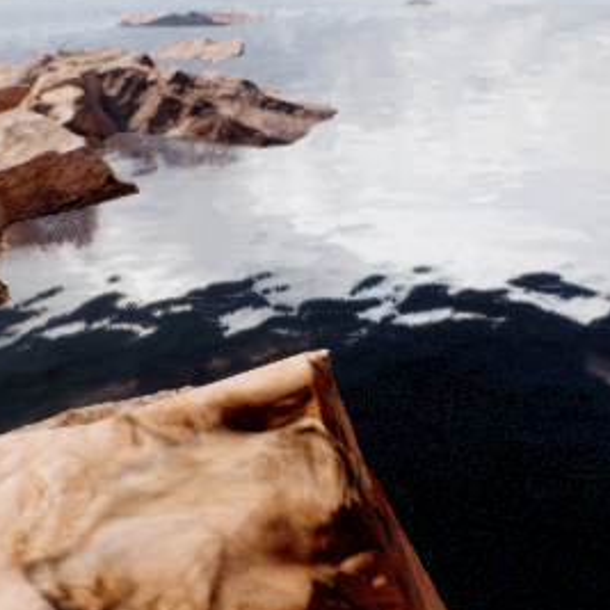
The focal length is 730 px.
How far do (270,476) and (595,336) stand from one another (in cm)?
4952

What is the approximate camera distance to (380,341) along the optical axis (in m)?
57.0

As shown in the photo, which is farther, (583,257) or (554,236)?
(554,236)

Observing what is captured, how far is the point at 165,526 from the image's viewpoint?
12.6 meters

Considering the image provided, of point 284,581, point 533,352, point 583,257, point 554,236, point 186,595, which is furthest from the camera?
point 554,236

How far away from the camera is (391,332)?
5825 centimetres

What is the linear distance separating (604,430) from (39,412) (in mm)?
36337

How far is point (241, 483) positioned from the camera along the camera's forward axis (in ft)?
45.0

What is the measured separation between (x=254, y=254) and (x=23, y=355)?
2536 cm

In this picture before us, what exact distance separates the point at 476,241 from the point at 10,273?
151 feet

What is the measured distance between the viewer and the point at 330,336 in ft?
189

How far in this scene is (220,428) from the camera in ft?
48.7

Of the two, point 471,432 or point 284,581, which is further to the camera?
point 471,432

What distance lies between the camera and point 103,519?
41.2 feet

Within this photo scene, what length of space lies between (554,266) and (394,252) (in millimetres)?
14870

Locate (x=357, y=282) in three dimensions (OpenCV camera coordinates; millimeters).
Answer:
(4556, -2210, 66463)

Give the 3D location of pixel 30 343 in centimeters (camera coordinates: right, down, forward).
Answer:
(-2149, 293, 5615)

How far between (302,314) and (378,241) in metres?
17.9

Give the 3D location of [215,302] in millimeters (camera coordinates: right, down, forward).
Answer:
(-7842, -316, 62708)

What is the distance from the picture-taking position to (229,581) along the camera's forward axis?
477 inches

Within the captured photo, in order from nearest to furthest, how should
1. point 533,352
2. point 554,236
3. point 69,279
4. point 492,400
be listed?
1. point 492,400
2. point 533,352
3. point 69,279
4. point 554,236

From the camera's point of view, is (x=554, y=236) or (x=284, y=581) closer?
(x=284, y=581)

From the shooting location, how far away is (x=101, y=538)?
12.2 metres
